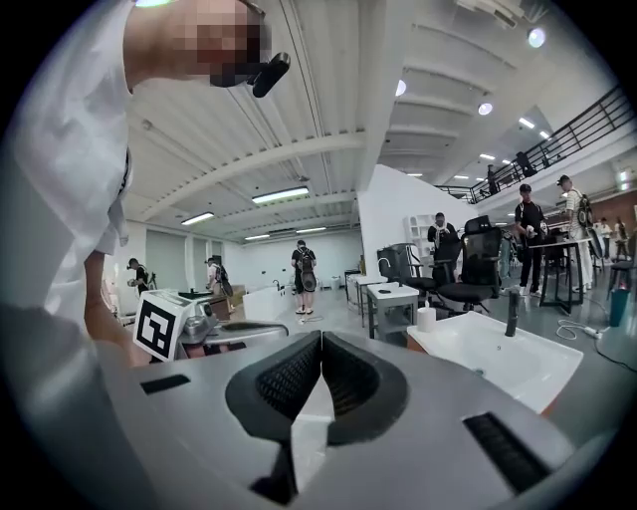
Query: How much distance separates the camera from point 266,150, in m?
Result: Close to 1.962 meters.
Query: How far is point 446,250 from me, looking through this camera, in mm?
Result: Around 1813 millimeters.
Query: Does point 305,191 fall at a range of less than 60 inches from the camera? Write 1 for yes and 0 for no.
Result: 0
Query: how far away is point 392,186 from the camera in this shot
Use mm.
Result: Approximately 3973 millimeters.
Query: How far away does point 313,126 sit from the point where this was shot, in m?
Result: Somewhere near 1.635 meters.
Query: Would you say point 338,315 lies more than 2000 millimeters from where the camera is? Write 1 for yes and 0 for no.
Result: 1
